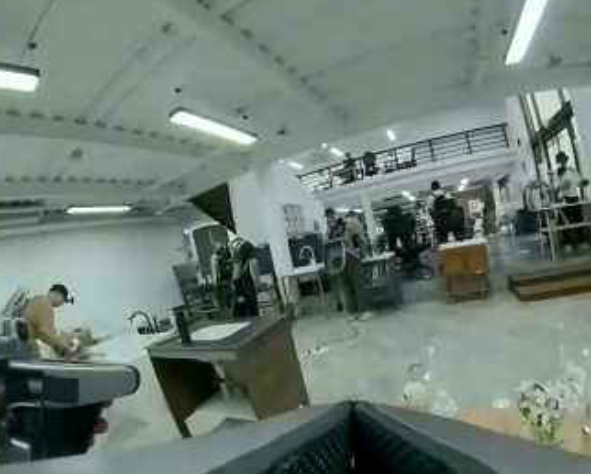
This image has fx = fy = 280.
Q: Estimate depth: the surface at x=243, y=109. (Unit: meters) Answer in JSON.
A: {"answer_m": 3.26}
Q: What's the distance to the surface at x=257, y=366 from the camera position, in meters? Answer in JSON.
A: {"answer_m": 1.31}
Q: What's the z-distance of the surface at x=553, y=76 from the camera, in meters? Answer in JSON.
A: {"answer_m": 2.38}
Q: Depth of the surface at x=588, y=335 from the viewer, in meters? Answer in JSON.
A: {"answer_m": 1.32}
